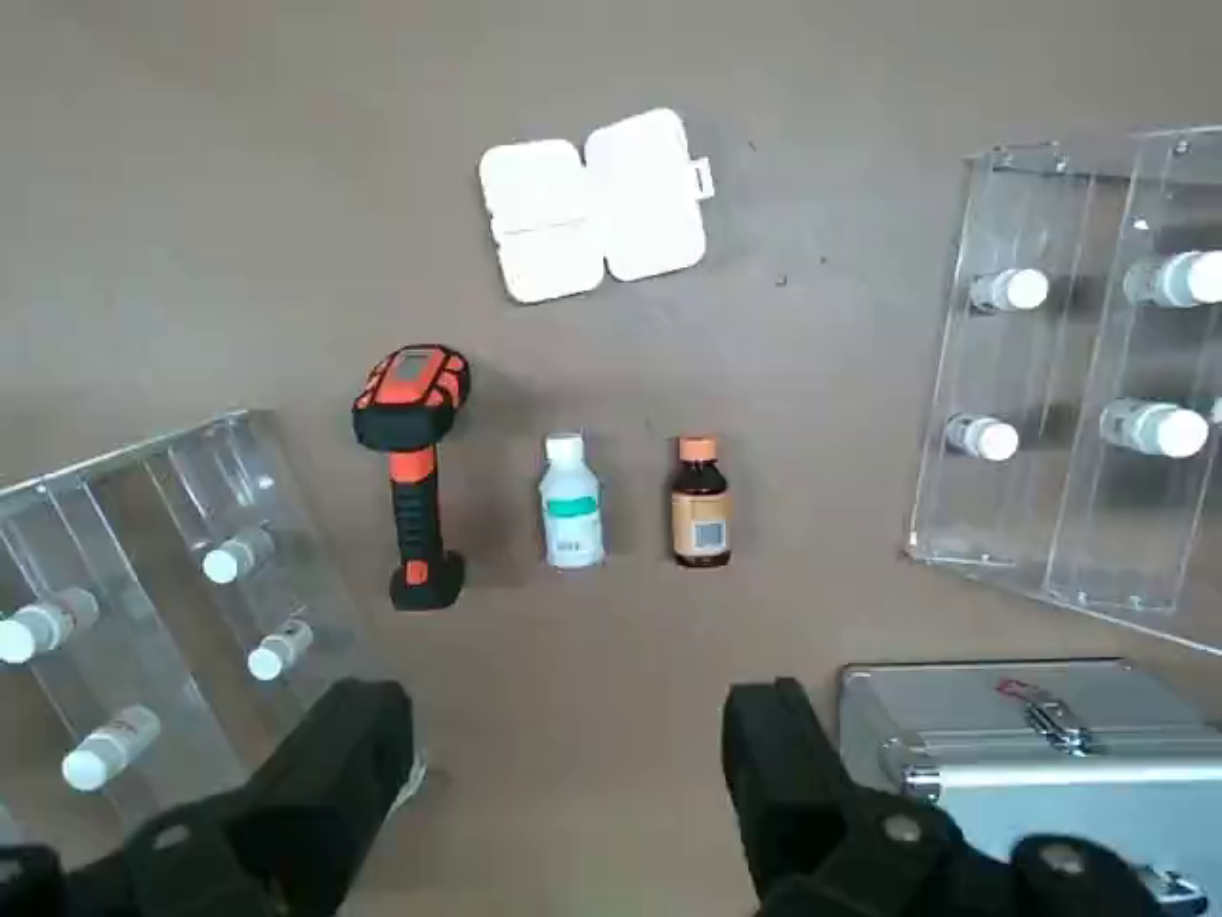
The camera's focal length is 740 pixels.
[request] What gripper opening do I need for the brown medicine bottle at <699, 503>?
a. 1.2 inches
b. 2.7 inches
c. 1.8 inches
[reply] c.
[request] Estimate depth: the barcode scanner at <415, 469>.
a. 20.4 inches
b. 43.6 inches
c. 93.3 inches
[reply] a.
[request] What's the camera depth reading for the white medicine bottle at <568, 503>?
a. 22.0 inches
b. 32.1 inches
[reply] a.
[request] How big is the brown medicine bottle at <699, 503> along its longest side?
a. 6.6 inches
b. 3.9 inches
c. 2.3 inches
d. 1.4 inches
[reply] b.
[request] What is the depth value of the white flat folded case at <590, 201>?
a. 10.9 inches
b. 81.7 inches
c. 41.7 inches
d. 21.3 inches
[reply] d.
